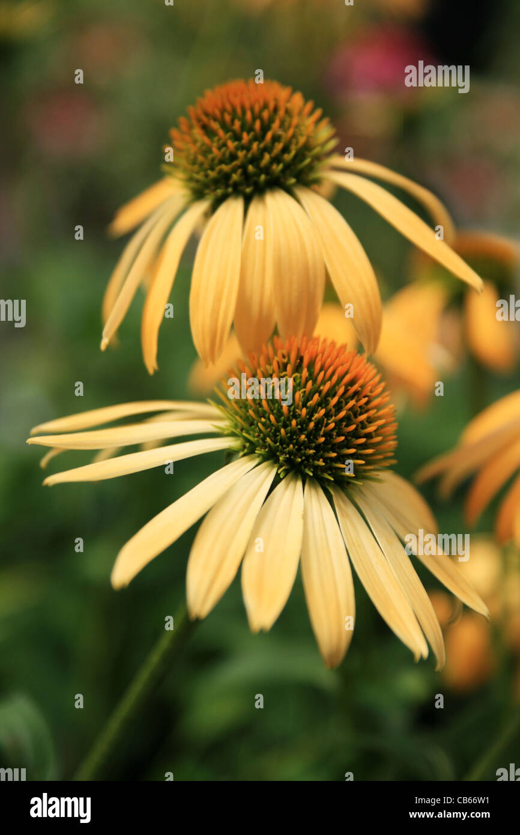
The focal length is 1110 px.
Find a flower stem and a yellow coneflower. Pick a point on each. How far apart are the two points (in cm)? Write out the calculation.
Flower stem: pixel (136, 696), depth ≈ 19.7 cm
Yellow coneflower: pixel (283, 497), depth ≈ 19.3 cm
Offset across the image ≈ 4.4 cm
Depth offset = 19.7 − 19.3 = 0.4 cm
Total distance = √(offset across the image² + depth offset²) = √(4.4² + 0.4²) = 4.4 cm
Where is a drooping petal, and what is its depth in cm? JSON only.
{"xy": [125, 435], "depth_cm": 20.5}
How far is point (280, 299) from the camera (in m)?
0.200
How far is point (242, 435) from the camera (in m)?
0.204
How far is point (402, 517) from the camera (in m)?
0.206
